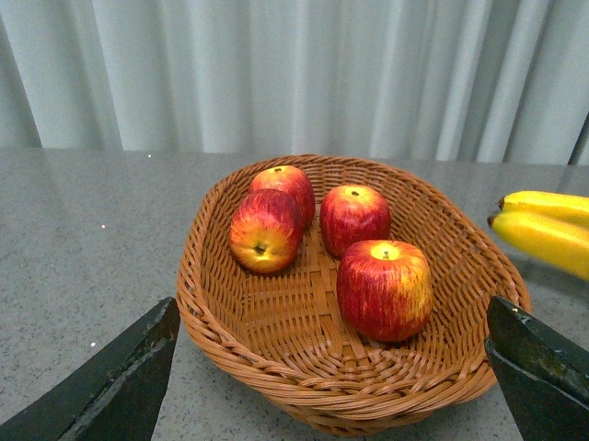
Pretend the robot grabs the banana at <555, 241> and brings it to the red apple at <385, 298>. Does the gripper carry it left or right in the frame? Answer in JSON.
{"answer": "left"}
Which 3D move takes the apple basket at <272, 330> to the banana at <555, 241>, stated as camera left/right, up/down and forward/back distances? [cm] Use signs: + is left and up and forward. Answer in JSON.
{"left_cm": -25.2, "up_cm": 6.5, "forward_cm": 5.0}
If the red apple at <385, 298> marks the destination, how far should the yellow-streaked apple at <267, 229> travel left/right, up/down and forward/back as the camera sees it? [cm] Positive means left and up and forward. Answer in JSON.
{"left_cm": -8.1, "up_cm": -4.4, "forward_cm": -6.9}
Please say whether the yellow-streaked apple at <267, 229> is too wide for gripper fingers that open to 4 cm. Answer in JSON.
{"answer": true}
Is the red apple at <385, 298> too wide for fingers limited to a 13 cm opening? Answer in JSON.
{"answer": false}
